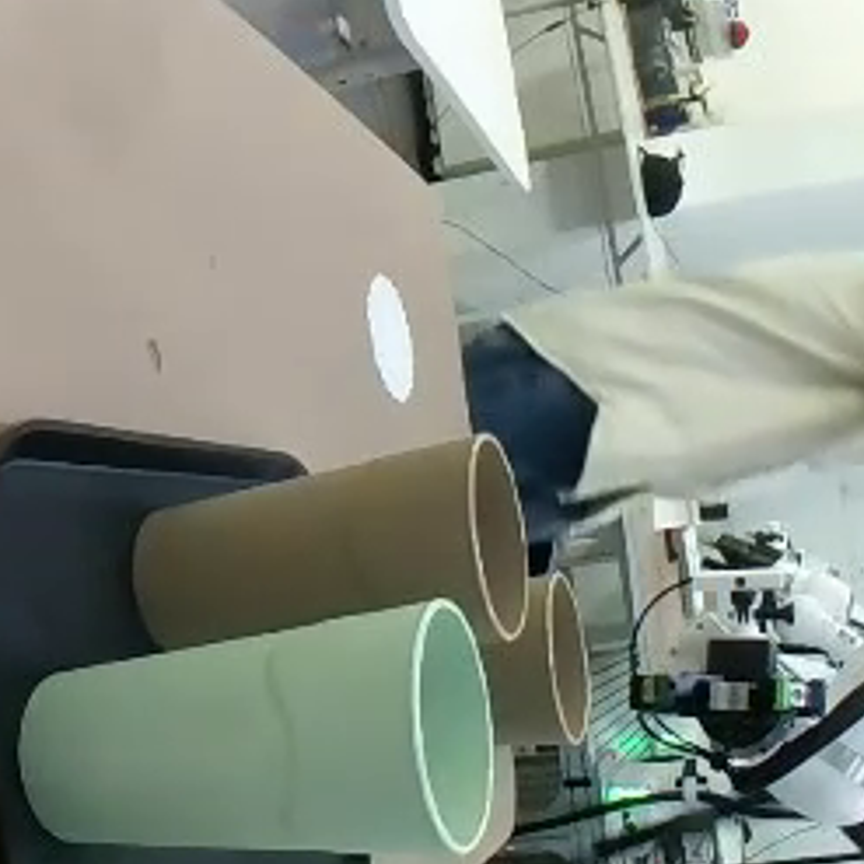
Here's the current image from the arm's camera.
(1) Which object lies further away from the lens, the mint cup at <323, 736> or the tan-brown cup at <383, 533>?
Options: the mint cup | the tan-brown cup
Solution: the tan-brown cup
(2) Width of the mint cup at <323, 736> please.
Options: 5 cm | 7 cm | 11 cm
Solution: 7 cm
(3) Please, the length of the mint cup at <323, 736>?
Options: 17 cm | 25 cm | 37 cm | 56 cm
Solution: 17 cm
